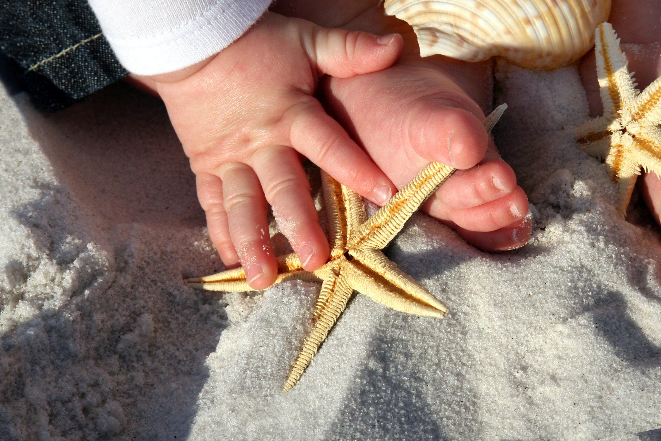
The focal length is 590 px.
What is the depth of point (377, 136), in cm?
21.5
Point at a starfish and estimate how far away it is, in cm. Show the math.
Position in the image: (355, 258)
Endpoints: (284, 387), (503, 109)
Size in the image = √((503 − 284)² + (387 − 109)²) = 354 px
True size ≈ 12.0 cm
Depth = focal length × true size ÷ size in the image = 590 × 12.0 ÷ 354 = 20.0 cm
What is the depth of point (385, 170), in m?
0.216
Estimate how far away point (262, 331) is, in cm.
20.7
